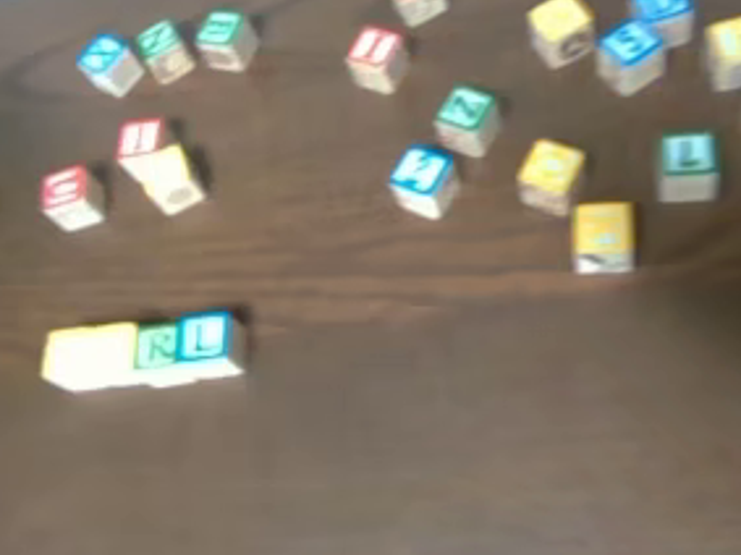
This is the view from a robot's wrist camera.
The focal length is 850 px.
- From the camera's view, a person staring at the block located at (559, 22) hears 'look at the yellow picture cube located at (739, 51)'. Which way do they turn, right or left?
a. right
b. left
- a.
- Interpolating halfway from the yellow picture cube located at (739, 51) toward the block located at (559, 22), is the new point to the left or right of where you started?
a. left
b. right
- a.
